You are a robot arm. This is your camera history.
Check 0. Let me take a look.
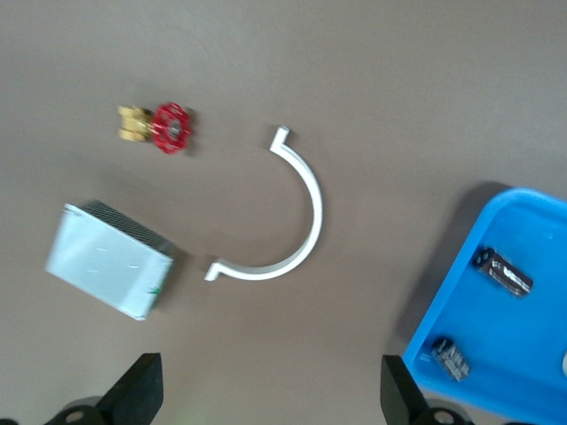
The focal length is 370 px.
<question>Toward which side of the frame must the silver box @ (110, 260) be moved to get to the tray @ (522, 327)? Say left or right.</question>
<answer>right</answer>
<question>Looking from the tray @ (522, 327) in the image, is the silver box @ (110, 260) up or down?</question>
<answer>up</answer>
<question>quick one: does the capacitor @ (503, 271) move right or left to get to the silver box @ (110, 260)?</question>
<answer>left</answer>
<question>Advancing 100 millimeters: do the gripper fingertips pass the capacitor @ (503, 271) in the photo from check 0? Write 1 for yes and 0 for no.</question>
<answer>0</answer>
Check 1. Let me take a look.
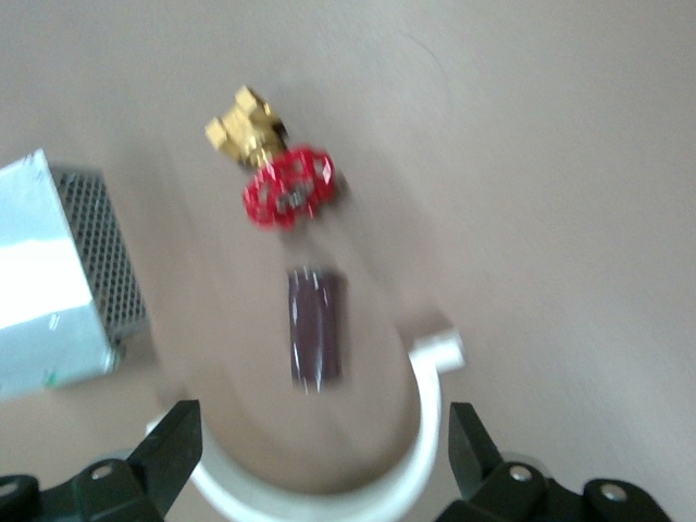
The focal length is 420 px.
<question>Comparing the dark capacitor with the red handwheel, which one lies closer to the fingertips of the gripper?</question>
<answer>dark capacitor</answer>
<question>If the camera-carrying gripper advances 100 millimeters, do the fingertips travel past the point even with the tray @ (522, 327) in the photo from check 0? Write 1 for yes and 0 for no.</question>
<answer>0</answer>
